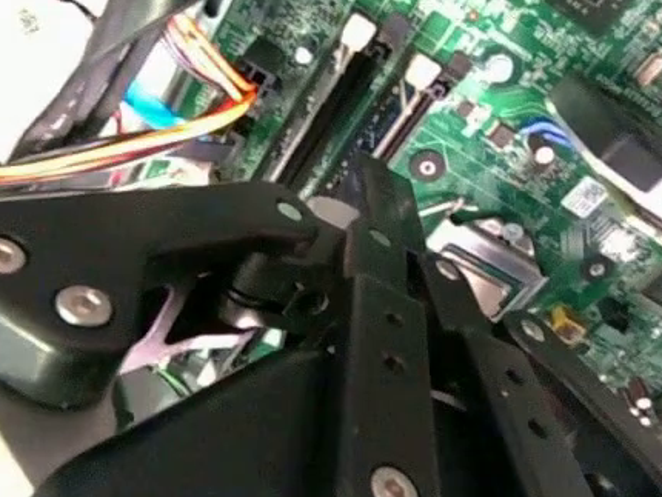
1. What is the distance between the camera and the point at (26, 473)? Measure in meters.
0.065 meters or so.
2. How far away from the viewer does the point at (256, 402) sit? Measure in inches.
Close to 3.1 inches.
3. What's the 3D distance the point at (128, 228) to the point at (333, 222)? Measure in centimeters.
Around 5.5 centimeters.
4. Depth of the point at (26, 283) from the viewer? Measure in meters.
The depth is 0.073 meters.
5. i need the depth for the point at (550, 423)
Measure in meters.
The point at (550, 423) sits about 0.091 meters away.
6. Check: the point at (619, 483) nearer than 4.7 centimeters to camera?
Nope
